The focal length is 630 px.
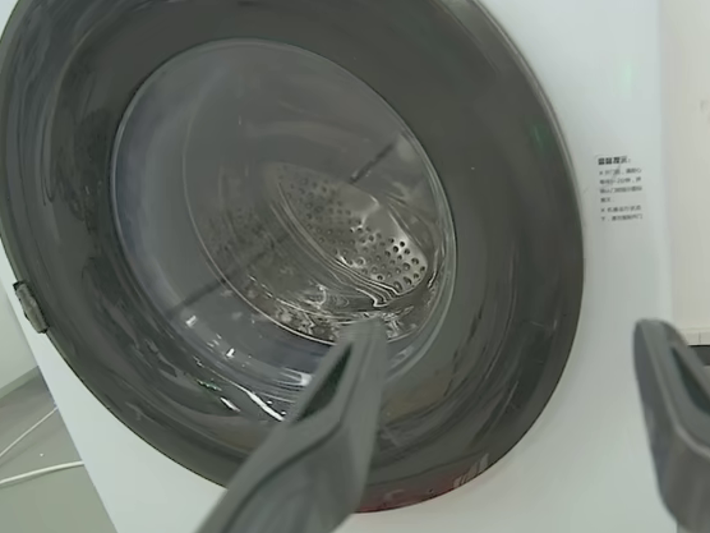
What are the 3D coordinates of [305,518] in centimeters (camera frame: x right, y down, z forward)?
(-0.6, 3.1, 7.9)

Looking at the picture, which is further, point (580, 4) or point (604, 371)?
point (604, 371)

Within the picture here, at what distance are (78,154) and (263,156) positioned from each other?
0.142 metres

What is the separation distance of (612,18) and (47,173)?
44.6cm

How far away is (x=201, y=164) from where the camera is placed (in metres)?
0.571

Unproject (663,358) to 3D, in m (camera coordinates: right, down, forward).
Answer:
(0.046, 0.014, 0.089)

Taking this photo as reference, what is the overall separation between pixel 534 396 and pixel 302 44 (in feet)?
0.966

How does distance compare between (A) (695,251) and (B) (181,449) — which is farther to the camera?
(A) (695,251)

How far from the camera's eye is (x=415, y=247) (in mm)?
539

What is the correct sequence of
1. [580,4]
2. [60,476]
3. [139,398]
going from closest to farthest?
[580,4] < [139,398] < [60,476]

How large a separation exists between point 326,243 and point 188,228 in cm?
12.6

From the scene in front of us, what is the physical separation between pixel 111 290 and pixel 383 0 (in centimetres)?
35.7

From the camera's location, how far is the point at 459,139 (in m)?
0.416

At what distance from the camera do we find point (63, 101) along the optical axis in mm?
535

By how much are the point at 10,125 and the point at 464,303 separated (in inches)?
14.56

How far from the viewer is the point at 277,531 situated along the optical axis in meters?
0.075

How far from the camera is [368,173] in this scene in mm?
517

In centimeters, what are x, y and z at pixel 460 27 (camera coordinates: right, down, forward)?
(6.2, -14.1, 37.4)

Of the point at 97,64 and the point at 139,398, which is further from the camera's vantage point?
the point at 139,398

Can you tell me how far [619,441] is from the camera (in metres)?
0.485

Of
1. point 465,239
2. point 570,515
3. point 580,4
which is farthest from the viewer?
point 570,515

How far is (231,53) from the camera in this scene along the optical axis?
495mm

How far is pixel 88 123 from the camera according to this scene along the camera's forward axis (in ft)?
1.795
